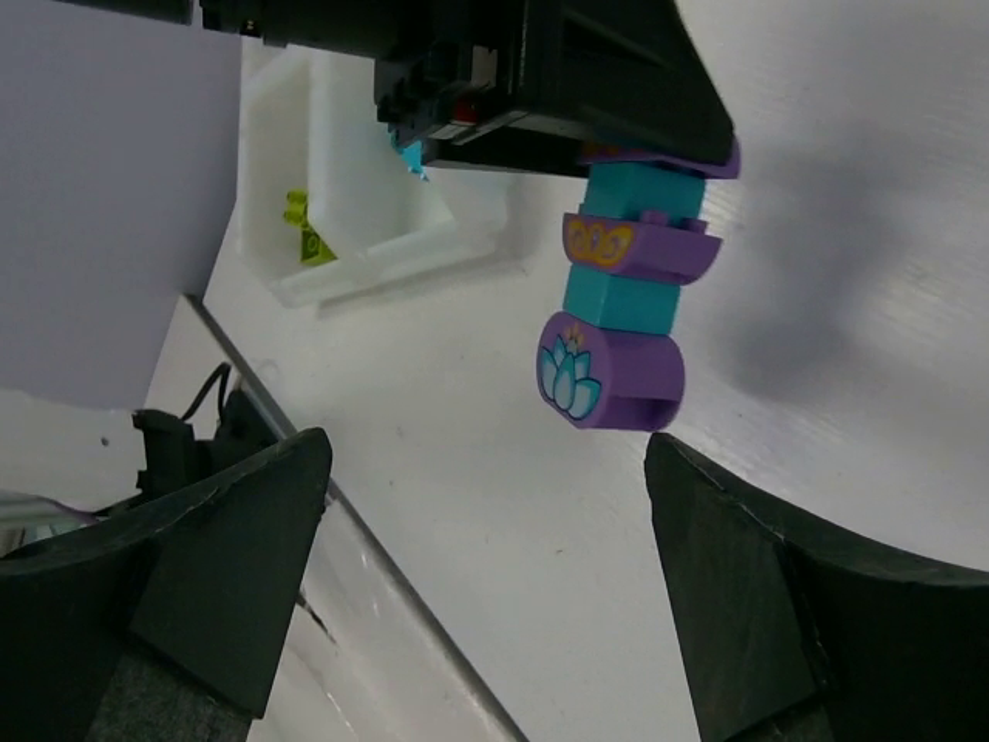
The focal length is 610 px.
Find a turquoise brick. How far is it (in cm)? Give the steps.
Location: (609, 302)
Edge pixels: (565, 291), (674, 315)
Size in pixels = √((674 − 565)² + (315 − 291)²) = 112 px
Physical size ≈ 4.2 cm
Distance = focal length × physical size / size in pixels = 610 × 4.2 / 112 = 22.9 cm
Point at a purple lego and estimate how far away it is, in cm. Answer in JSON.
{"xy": [612, 379], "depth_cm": 21.0}
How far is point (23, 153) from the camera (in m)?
0.579
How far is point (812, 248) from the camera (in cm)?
28.4
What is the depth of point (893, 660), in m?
0.055
